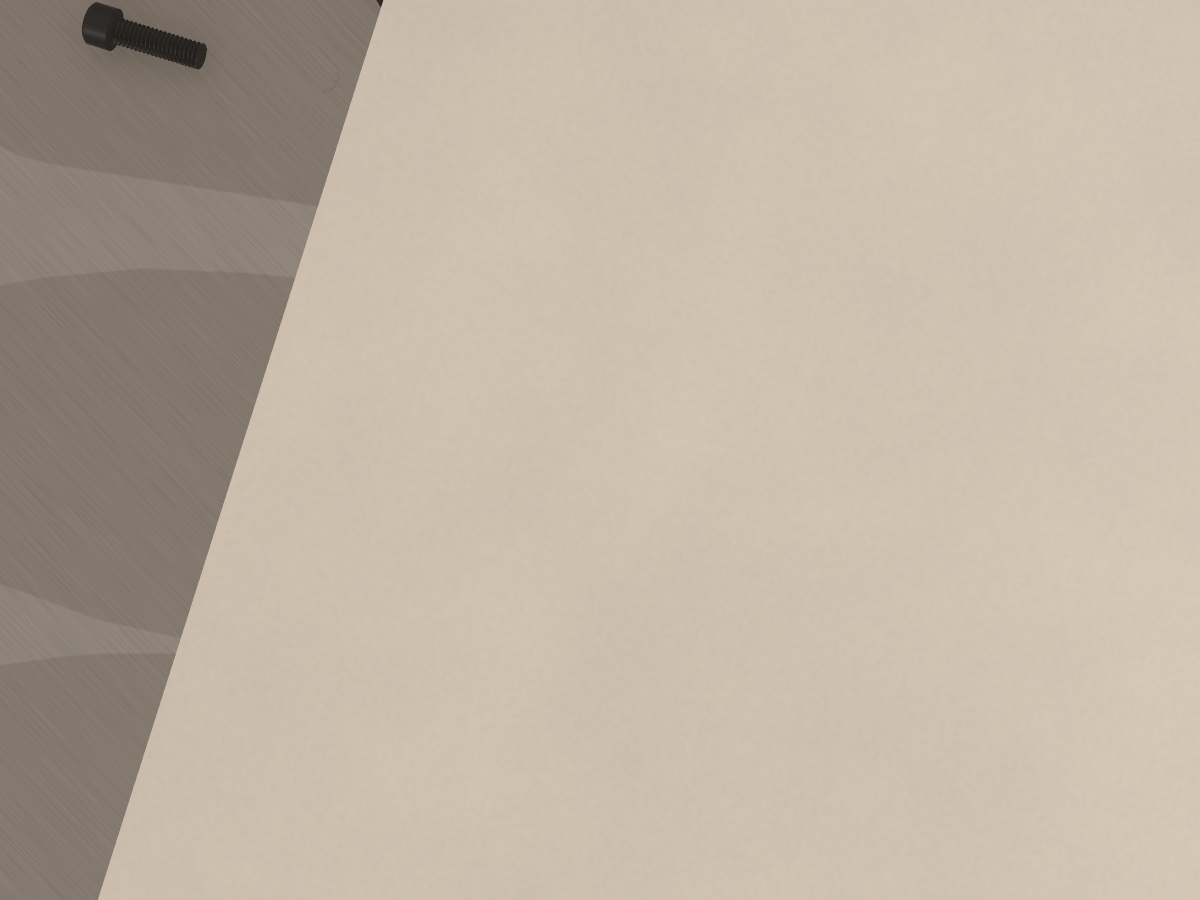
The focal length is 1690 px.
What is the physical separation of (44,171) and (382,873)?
229 mm

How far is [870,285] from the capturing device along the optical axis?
19.7cm

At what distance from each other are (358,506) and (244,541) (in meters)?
0.014

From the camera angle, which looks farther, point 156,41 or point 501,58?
point 156,41

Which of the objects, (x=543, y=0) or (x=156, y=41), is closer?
(x=543, y=0)

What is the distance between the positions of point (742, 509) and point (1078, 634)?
4.1cm

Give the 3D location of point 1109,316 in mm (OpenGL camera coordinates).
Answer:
(59, 16, -197)

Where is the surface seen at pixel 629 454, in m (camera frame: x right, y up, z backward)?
(0.003, -0.001, -0.195)

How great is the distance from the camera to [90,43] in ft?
1.198

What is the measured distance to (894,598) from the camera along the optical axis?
0.194m

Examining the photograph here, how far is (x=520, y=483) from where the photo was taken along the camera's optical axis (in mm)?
195

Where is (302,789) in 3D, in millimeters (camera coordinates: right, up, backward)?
(-34, -39, -193)

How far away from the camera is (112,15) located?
1.189 feet

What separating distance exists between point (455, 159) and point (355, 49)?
0.607ft

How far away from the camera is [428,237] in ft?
0.646

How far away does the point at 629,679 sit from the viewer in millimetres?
194

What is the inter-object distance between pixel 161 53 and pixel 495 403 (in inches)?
8.07

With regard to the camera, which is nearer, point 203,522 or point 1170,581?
point 1170,581

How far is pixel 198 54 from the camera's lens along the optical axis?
0.363 metres

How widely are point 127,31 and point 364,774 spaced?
0.226 metres

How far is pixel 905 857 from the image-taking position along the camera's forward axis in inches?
7.58
